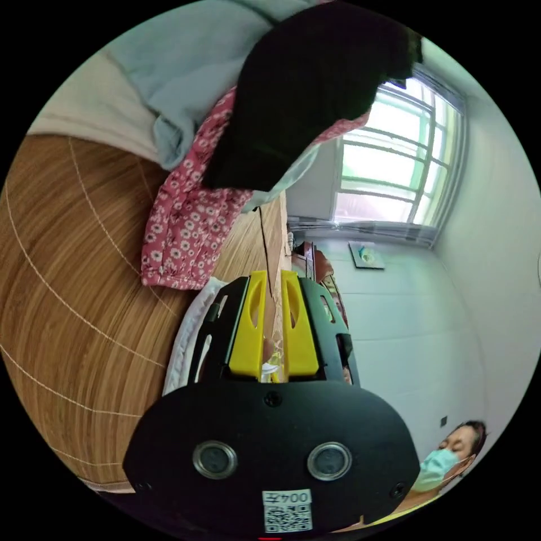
From the camera's viewpoint, is the point at (231, 185) closer in than the point at (324, 238)? (Y/N)
Y
Looking at this photo, is the point at (394, 269) farther from the camera than the point at (317, 224)? (Y/N)
N
Estimate the camera's range to the point at (155, 263). I need it in mm. Roughly is fine. Tell me briefly.
Approximately 148 mm.
For this image, determine the depth of the point at (142, 304). I need it in mm. Roughly is fine. Tell me briefly.
Looks like 151 mm.
How far off is the point at (317, 224) from the point at (142, 304) (mm)? Roughly is fine. Tell me briefly.
Close to 2786 mm.
Could you estimate how far the point at (207, 174) is from the camera (mm)? Roughly is fine. Tell me briefly.
Somewhere near 172 mm.
What's the straight distance from the point at (207, 174) over to the point at (155, 263) (mm)? Roughly is fine. Tell me briefly.
approx 128 mm
